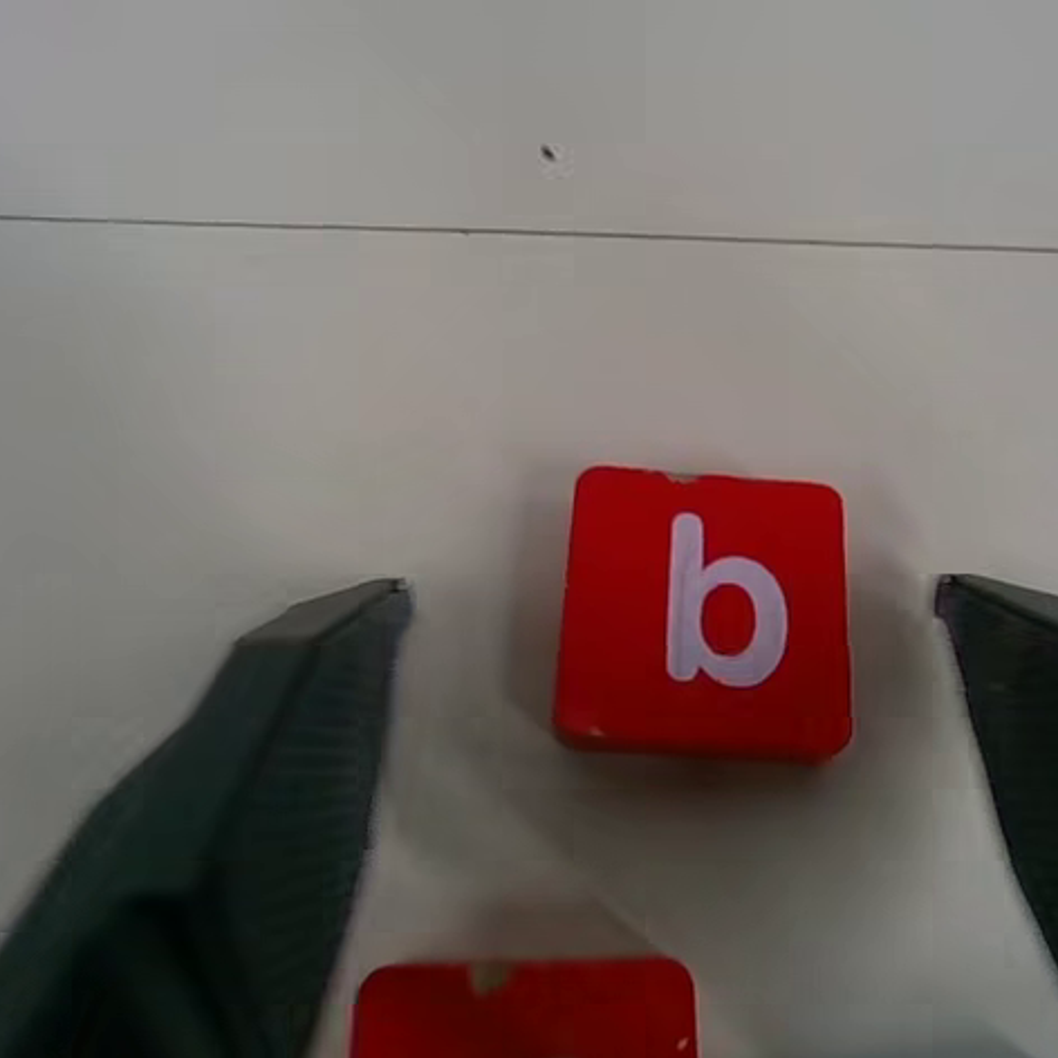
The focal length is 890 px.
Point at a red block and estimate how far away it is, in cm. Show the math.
Position in the image: (521, 1014)
Edges: (353, 1016), (695, 1016)
Size in pixels = 695 - 353 = 342 px
Real size ≈ 3.3 cm
Depth = focal length × real size / size in pixels = 890 × 3.3 / 342 = 8.6 cm
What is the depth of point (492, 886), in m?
0.099
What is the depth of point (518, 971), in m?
0.086
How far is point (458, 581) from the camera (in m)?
0.112
